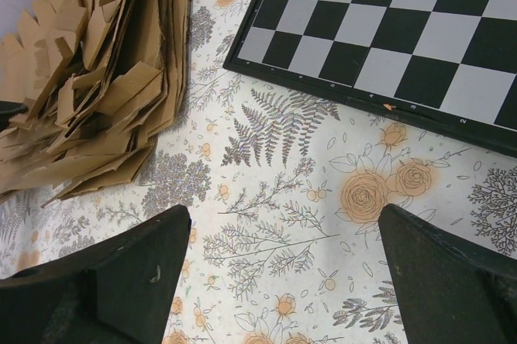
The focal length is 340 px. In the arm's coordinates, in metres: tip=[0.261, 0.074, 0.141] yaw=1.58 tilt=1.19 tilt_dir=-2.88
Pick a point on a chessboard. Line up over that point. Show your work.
Chessboard: at (468, 58)
Spot straight below the gripper: (380, 228)
Gap right in the picture: about 0.077 m
Gap up in the picture: about 0.113 m
Picture right, in the arm's axes = (cos(yaw), sin(yaw)) = (cos(1.58), sin(1.58)) = (-0.009, 1.000)
Picture up, in the arm's axes = (-sin(yaw), cos(yaw)) = (-1.000, -0.009)
Move = gap right * picture right + gap up * picture up = 0.077 * (-0.009, 1.000) + 0.113 * (-1.000, -0.009) = (-0.114, 0.076) m
Target = tip + move = (0.261, 0.074) + (-0.114, 0.076) = (0.147, 0.150) m
Length of the move = sqrt((-0.114)^2 + 0.076^2) = 0.137 m
Lined up already (within 0.02 m)? 0.137 >= 0.02, so no
